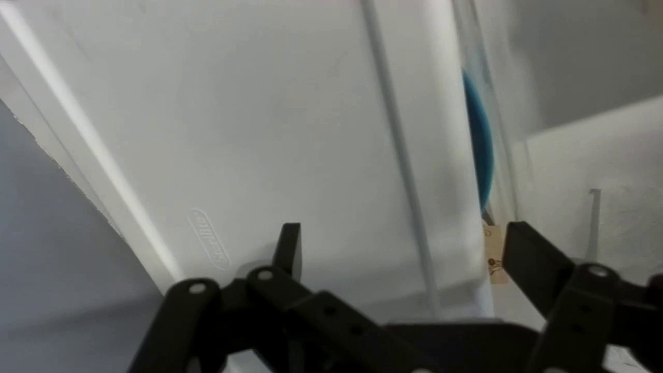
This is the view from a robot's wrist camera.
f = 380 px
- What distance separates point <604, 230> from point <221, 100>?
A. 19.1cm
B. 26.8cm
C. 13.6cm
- B. 26.8cm
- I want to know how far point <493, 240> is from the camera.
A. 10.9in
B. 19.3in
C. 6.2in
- A. 10.9in
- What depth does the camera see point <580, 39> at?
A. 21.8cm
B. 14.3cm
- A. 21.8cm
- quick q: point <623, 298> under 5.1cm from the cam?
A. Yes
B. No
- B. No
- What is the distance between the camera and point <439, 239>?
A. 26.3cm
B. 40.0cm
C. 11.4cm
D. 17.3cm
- D. 17.3cm
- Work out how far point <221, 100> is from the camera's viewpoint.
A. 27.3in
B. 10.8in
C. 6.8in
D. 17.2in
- C. 6.8in
